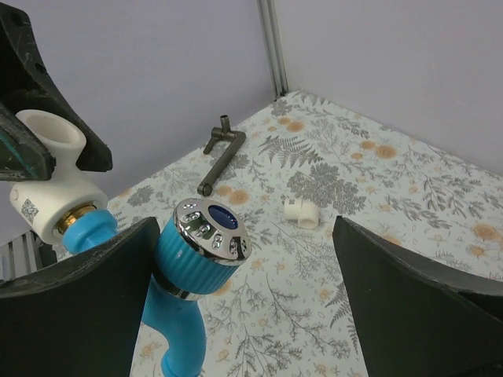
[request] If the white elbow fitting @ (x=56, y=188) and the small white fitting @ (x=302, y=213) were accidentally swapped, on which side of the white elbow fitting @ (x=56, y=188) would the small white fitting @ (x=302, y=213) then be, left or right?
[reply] Left
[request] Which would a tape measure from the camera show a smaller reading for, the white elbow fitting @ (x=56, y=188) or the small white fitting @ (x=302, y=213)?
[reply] The white elbow fitting
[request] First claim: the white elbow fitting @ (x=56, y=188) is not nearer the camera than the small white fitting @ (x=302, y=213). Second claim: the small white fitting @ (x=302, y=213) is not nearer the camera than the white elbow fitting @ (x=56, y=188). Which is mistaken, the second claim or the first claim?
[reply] The first claim
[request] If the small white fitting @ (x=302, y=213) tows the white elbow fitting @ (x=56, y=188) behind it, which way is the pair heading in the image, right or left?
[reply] Right
